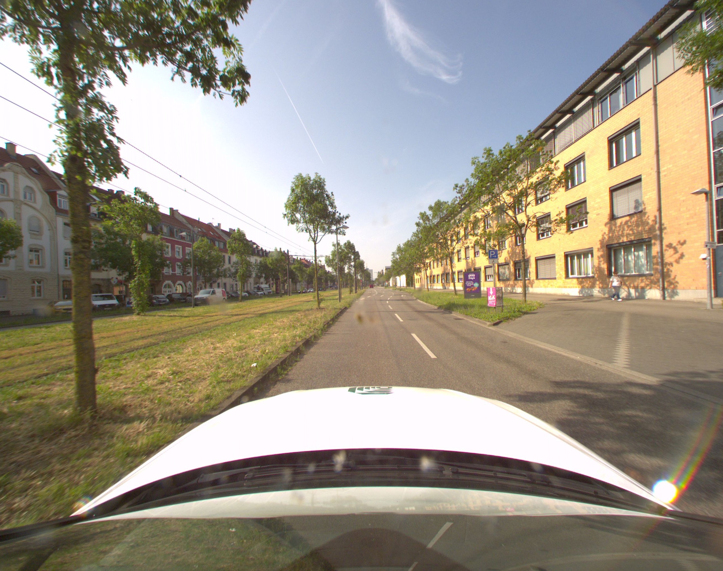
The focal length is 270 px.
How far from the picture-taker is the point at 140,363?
18.6 feet

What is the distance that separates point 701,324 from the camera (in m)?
7.70

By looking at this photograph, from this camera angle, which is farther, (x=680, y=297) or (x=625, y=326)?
(x=680, y=297)

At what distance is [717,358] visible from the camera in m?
4.93

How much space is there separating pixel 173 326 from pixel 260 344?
26.0ft

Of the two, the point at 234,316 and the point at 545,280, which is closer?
the point at 234,316

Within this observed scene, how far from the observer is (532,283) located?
25.6 m

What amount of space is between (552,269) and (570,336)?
18838 mm

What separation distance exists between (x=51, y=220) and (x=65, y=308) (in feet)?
51.9

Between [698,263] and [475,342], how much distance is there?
1390cm

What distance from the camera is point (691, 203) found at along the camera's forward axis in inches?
502

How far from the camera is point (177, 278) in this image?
1924 inches

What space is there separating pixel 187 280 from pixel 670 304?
61.9 metres

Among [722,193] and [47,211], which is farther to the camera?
[47,211]

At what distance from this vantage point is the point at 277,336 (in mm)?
7913

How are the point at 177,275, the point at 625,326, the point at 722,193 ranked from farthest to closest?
the point at 177,275, the point at 722,193, the point at 625,326

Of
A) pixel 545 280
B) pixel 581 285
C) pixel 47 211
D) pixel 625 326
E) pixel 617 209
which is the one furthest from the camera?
pixel 47 211

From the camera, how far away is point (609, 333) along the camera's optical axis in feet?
24.5

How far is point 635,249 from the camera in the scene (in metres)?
16.0

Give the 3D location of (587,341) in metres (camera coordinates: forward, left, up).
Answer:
(6.86, -5.60, -1.43)

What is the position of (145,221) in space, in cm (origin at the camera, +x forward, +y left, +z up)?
(1708, 1395, 387)

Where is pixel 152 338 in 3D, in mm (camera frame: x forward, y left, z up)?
(9264, 7325, -1829)

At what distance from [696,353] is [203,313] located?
2199cm
